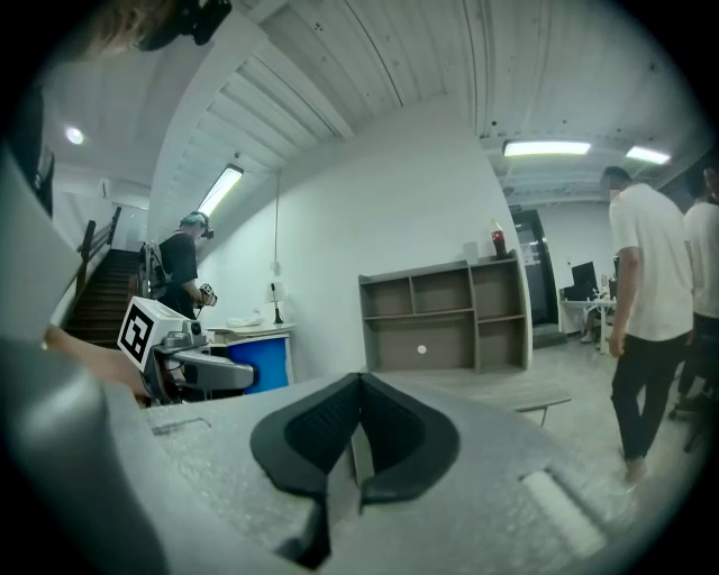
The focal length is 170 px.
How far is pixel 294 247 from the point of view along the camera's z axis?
1515 mm

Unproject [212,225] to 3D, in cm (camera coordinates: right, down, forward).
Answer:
(-276.7, -116.1, 246.8)

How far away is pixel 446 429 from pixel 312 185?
184.1 cm

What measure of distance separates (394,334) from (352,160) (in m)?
1.48

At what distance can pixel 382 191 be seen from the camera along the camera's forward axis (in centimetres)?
114.6

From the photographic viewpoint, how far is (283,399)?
7.2 centimetres

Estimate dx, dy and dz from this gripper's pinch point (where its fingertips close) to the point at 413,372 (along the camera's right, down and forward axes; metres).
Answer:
(0.329, 0.465, 0.833)

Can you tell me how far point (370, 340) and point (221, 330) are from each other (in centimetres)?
127.8

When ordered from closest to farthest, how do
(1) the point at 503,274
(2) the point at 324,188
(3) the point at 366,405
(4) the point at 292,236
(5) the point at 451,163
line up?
1. (3) the point at 366,405
2. (1) the point at 503,274
3. (5) the point at 451,163
4. (2) the point at 324,188
5. (4) the point at 292,236

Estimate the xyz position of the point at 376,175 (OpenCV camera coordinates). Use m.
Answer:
(0.125, -0.867, 1.175)

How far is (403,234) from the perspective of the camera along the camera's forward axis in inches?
41.79

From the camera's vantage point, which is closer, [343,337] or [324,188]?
[343,337]

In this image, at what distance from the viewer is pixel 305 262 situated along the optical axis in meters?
1.44

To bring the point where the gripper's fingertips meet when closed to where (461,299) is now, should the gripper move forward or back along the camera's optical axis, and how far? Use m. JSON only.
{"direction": "forward", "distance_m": 0.776}

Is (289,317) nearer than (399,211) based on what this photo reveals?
No

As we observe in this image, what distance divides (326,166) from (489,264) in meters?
1.60

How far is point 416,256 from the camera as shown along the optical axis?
1.02 m

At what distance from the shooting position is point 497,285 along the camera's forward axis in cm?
79.0

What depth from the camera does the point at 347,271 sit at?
1.24 metres

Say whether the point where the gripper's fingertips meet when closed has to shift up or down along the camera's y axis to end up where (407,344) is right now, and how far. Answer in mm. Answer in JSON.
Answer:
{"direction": "down", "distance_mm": 303}

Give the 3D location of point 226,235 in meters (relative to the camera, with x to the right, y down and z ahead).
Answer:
(-2.268, -0.876, 2.352)

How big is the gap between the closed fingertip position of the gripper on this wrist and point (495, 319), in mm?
883

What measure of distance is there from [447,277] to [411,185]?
26.75 inches

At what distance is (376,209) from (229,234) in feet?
8.31

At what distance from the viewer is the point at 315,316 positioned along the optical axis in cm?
135.3

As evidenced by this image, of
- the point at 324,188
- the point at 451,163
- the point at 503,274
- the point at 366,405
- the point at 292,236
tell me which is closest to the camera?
the point at 366,405
